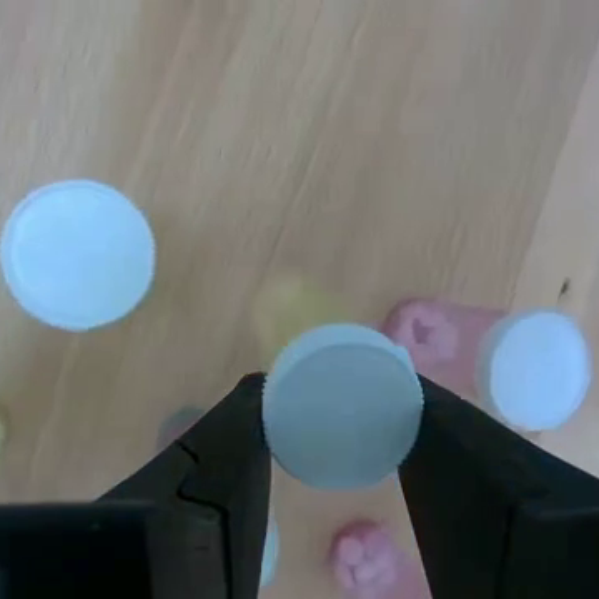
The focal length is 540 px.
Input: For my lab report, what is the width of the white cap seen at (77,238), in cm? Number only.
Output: 2.5
